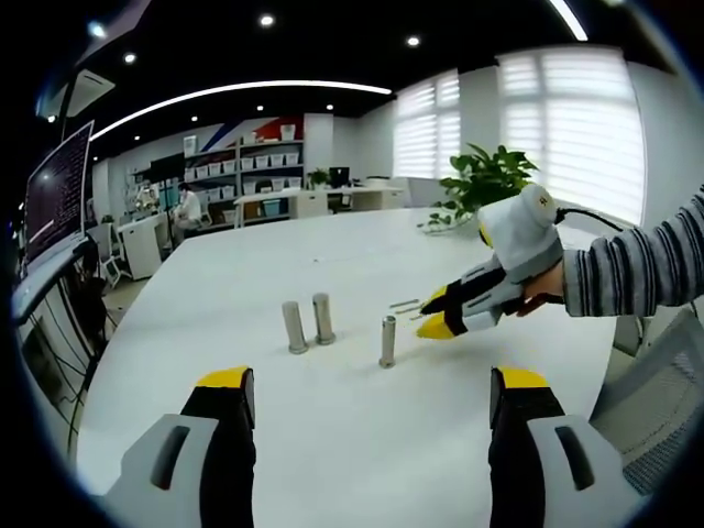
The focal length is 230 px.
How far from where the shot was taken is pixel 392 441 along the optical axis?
159 millimetres

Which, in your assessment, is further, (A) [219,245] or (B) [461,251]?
(A) [219,245]

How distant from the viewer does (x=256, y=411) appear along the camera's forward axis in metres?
0.178

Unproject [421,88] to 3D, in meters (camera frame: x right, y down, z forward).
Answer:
(0.910, -3.019, 2.963)

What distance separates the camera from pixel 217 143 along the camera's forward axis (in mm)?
3831

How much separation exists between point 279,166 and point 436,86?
3404 mm

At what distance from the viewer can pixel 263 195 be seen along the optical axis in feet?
10.358

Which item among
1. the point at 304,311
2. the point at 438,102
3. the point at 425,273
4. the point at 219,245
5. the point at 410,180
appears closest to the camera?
the point at 304,311

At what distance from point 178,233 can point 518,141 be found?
481.7cm

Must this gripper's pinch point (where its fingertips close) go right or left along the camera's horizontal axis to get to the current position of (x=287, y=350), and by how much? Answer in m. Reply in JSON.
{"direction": "left", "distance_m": 0.103}

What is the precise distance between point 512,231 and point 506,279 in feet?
0.184

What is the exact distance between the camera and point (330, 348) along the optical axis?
0.906 feet

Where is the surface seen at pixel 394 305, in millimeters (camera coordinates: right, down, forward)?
(43, 58, 372)

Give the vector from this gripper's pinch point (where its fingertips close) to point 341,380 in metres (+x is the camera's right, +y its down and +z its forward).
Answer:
(-0.031, 0.060, 0.113)

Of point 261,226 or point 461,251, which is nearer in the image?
point 461,251

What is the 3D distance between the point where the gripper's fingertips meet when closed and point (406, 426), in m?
0.106

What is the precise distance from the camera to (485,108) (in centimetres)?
209.8

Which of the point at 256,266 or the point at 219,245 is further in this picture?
the point at 219,245

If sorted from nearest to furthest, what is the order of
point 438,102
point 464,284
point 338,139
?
1. point 464,284
2. point 438,102
3. point 338,139

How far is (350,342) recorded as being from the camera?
0.287 metres

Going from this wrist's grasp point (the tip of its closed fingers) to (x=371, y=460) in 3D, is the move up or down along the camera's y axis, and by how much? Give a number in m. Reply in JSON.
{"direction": "down", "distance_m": 0.096}

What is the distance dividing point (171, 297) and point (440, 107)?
12.420 feet

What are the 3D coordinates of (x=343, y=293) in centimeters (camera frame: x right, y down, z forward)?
(-4.1, 4.2, 40.8)

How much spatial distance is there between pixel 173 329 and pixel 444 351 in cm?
41.4

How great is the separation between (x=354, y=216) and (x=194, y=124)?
5346 mm

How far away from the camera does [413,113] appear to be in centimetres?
332.4

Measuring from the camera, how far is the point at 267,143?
4048 millimetres
